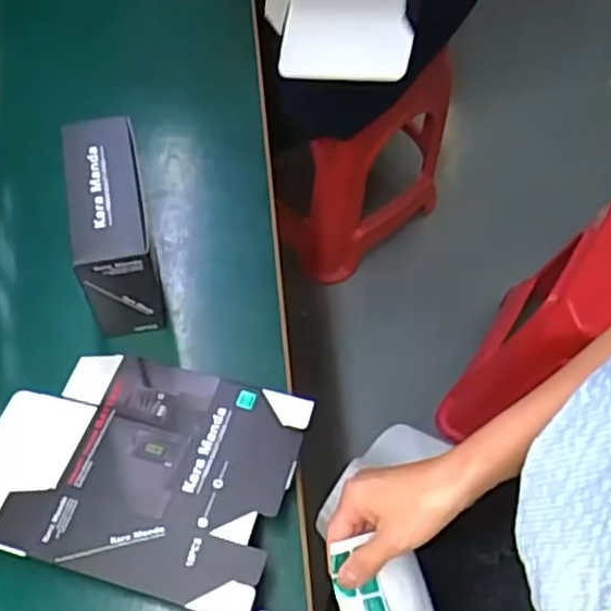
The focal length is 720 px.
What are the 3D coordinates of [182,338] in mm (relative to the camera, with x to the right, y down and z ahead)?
(-134, 36, 764)

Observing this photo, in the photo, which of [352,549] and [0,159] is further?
[0,159]

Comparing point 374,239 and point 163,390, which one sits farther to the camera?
point 374,239

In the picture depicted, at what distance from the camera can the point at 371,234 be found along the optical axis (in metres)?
1.54

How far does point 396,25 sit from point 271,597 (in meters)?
0.64

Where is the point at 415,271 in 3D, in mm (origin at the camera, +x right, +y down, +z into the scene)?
(343, -107, 2373)

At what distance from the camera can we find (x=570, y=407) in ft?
1.49

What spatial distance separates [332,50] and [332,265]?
2.415 feet

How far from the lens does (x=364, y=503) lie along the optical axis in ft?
1.77

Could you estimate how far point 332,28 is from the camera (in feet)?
2.89

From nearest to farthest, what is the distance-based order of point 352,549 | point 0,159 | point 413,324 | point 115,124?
point 352,549 → point 115,124 → point 0,159 → point 413,324

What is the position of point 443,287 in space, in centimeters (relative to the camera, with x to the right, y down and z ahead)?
(44.7, -5.7, 248.2)

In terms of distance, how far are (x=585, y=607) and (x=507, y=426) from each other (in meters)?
0.16

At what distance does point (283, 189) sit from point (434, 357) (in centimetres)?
134.0

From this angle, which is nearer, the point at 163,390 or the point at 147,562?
the point at 147,562

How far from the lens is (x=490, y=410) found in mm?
1243

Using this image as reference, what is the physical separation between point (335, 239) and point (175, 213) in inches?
28.79

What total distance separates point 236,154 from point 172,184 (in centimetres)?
8.4

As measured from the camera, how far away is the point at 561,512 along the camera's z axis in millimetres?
424

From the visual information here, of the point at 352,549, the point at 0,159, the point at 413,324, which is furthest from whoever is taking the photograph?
the point at 413,324

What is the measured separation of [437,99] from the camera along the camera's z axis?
1.44 metres

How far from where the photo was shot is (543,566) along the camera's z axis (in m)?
0.41

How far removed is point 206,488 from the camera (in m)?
0.65
